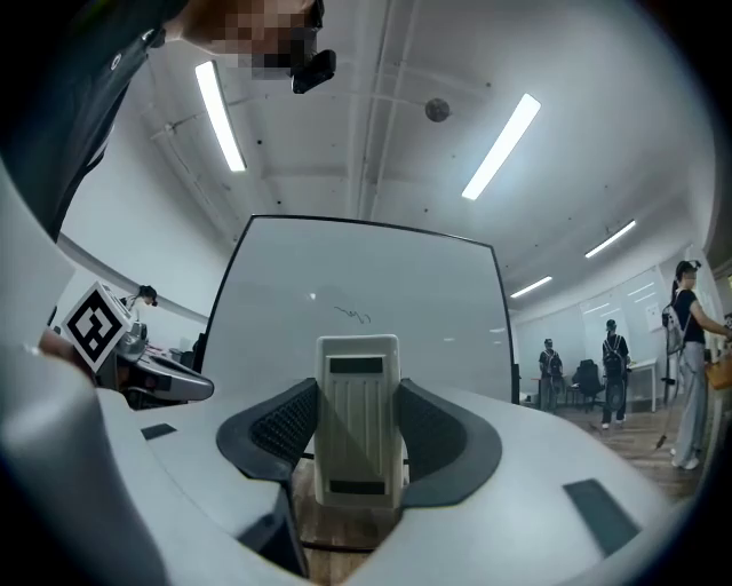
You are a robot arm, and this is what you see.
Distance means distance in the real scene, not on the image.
Q: What is the distance between pixel <351, 420> and pixel <416, 393>, measured point to point?
A: 46 millimeters
Q: I'm trying to tell which is farther from the camera, pixel <416, 393> or pixel <380, 308>.
A: pixel <380, 308>
Q: What's the difference between how far pixel <479, 206> is and how far pixel <444, 341> is from the camera?
A: 1801 millimeters
